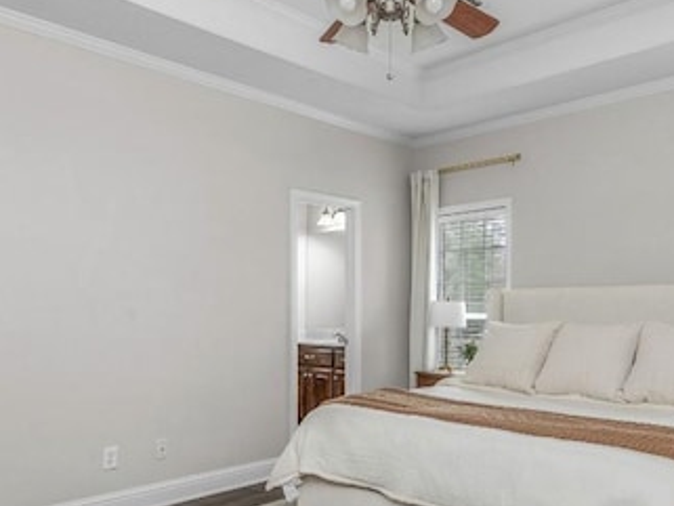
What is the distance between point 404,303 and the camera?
560 centimetres

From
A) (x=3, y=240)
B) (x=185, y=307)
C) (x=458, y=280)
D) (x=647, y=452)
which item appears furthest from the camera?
(x=458, y=280)

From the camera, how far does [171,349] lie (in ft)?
13.1

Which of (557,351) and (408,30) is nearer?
(408,30)

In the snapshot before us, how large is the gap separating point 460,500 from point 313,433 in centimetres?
98

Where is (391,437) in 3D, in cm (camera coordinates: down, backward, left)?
(85, -283, -25)

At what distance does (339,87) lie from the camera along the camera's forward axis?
4428 millimetres

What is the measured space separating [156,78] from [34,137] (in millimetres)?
863

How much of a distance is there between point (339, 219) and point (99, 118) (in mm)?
3303

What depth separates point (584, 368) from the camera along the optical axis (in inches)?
137

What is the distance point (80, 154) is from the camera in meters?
3.69

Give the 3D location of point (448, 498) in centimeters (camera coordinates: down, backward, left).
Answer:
(102, -253, -46)

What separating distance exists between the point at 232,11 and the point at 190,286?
1647mm

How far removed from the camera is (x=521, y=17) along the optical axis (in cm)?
396

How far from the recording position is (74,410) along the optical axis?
139 inches

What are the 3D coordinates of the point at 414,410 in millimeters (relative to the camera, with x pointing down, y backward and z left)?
(766, -2995, -379)

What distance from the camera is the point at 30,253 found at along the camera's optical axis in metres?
3.46

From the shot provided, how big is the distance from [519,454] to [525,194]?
2930 mm

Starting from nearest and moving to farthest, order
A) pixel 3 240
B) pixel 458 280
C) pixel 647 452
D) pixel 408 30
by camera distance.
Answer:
1. pixel 647 452
2. pixel 408 30
3. pixel 3 240
4. pixel 458 280

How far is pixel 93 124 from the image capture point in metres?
3.76

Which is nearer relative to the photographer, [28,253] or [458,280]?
[28,253]

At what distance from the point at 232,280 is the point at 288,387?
924 millimetres
